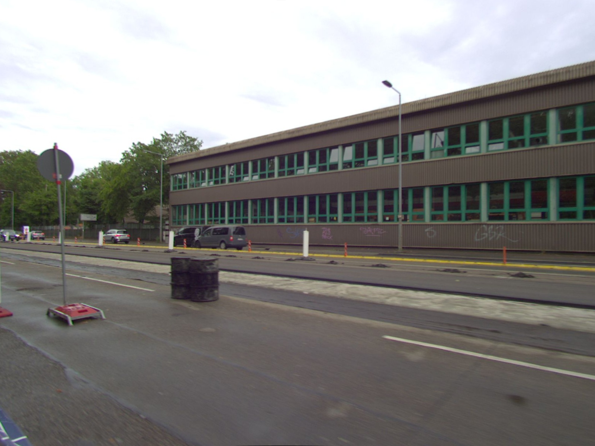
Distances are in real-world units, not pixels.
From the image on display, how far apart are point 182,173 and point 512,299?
42436 mm

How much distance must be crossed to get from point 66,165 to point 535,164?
24.2 meters

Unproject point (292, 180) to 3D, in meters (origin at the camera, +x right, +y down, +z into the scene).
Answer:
(-0.52, -3.76, 34.03)

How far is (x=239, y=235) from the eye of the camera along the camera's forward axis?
25862 millimetres

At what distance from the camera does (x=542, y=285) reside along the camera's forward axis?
8.74m

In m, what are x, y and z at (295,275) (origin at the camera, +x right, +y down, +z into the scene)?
(-0.06, 1.61, 11.85)

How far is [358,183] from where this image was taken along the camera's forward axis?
1169 inches

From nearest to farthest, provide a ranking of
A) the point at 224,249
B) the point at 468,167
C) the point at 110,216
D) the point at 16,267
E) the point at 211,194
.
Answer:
the point at 16,267
the point at 468,167
the point at 224,249
the point at 211,194
the point at 110,216

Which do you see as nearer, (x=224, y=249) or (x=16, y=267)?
(x=16, y=267)

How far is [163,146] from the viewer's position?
1918 inches

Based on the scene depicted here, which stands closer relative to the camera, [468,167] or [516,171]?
[516,171]

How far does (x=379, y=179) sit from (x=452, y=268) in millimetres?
16256

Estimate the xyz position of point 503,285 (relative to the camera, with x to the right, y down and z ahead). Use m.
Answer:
(4.85, 1.44, 8.94)

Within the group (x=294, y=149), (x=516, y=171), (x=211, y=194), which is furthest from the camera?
(x=211, y=194)

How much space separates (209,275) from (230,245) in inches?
734

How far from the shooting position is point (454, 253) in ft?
79.4

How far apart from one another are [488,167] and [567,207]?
473 cm

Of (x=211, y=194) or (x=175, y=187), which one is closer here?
(x=211, y=194)

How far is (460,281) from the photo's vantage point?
9692 millimetres

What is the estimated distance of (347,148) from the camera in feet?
116

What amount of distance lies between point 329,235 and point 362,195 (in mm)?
7171

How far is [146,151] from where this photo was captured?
156ft

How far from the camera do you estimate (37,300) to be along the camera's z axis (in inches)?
327
